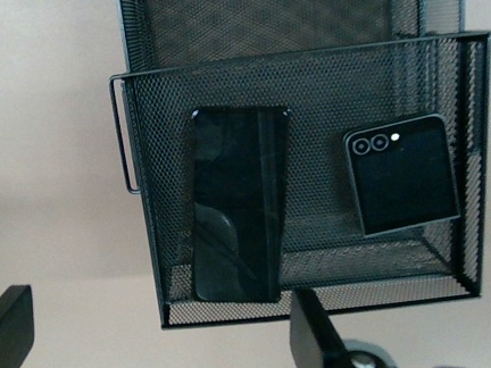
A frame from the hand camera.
In the wrist cam, what up/down offset separates the end effector's pointing axis from the phone located at <400, 162>?
Options: 2.4cm up | 2.4cm down
Answer: 2.4cm up
Tell me how much farther the gripper must advance to line up with the phone located at <400, 162>.
Options: 8.4cm | 4.6cm | 28.7cm | 15.5cm
Answer: 15.5cm
Exercise: find the lateral displacement from the fingertips to the phone located at <400, 162>.
Options: 16.1cm left | 16.1cm right
Answer: 16.1cm right
